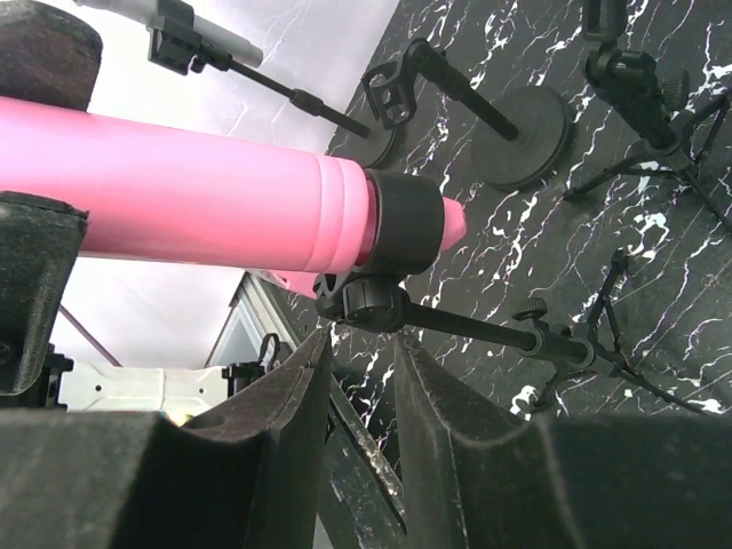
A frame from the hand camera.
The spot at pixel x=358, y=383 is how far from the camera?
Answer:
I'd say 61.9 cm.
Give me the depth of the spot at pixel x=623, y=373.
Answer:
About 37.5 cm from the camera.
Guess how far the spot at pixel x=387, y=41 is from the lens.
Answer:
Estimated at 71.0 cm.
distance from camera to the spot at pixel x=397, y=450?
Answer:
Close to 54.5 cm.
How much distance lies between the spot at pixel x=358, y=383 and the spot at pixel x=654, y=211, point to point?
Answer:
approx 40.6 cm
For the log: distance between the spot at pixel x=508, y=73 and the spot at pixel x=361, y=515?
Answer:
Looks like 57.2 cm.
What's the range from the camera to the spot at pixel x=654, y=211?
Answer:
Its depth is about 38.1 cm.
